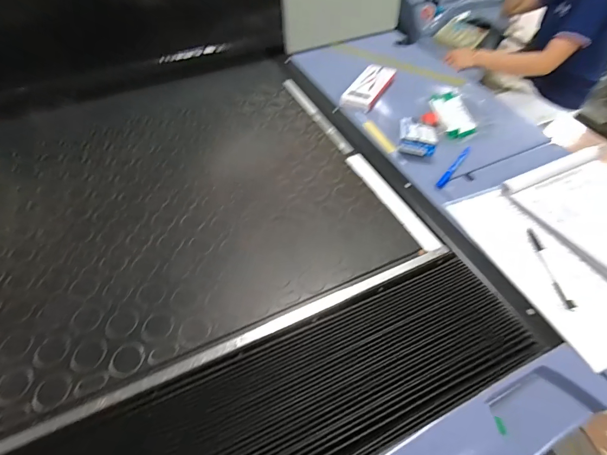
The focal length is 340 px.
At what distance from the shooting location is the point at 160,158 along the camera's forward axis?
2.255ft

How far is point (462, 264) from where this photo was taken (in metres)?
0.524

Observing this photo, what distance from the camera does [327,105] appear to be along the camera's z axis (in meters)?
0.818

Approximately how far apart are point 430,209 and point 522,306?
203 mm

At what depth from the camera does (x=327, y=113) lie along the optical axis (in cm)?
79.2

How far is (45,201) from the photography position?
23.80 inches

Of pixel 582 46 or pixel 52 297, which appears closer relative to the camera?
pixel 52 297

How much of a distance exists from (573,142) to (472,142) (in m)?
0.736

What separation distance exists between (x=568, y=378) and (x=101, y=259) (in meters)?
0.663

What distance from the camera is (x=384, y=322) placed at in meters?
0.477

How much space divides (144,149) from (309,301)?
476 millimetres

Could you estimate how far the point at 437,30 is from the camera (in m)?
1.385

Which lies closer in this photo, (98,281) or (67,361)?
(67,361)

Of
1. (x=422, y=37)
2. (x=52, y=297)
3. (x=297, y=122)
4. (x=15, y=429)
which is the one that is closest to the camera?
(x=15, y=429)

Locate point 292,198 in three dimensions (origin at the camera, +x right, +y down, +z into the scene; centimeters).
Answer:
(-1.9, -5.2, 61.9)

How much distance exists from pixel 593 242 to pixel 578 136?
0.869 m

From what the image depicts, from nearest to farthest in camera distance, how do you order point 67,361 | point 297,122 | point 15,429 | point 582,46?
1. point 15,429
2. point 67,361
3. point 297,122
4. point 582,46

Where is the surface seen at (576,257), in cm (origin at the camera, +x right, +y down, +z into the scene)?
(41.2, 4.5, 51.9)

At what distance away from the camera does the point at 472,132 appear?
738 mm

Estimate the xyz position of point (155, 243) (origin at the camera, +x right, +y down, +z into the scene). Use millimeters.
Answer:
(-238, 26, 553)

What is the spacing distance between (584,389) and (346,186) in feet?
1.434

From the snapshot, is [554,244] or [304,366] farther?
[554,244]

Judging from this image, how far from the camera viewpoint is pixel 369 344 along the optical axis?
45.7cm
